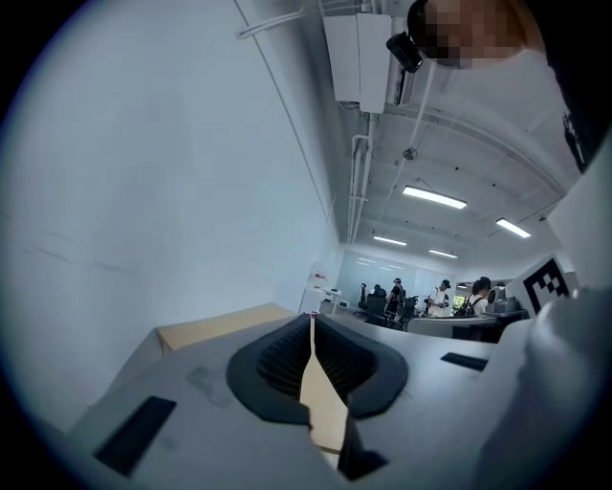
* **pixel [200, 309] vs pixel [284, 291] nearer camera:** Pixel [200, 309].
* **pixel [185, 287] distance from lens:** 476 mm.
* **camera depth of pixel [304, 156]:** 1154 mm.
* **depth of pixel [282, 155]:** 868 mm.
